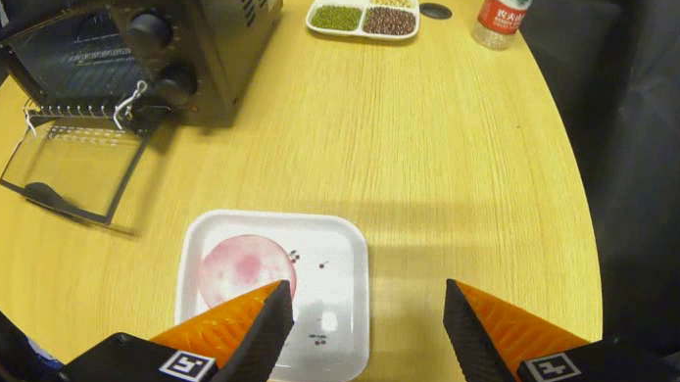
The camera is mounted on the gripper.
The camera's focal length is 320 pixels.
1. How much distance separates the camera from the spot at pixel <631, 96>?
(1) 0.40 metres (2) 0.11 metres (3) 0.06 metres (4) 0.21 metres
1
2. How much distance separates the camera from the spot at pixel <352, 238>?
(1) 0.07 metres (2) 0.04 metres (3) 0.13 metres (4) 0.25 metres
4
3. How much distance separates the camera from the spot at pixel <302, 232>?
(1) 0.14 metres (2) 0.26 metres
2
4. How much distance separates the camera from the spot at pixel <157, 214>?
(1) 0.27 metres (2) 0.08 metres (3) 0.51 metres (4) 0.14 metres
1
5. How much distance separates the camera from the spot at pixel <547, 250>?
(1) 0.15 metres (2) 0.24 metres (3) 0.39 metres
2
